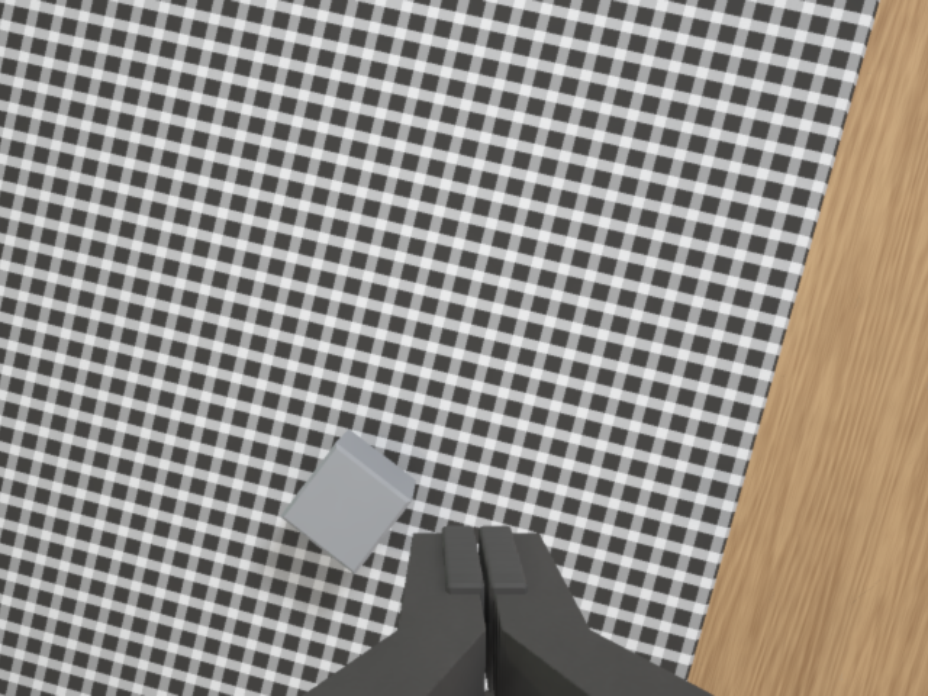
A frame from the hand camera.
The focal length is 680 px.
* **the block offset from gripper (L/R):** 29 millimeters left
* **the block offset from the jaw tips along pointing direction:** 83 millimeters
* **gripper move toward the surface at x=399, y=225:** 15 millimeters left, then 52 millimeters up, then 126 millimeters forward
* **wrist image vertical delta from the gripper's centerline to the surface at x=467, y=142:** 79 millimeters up
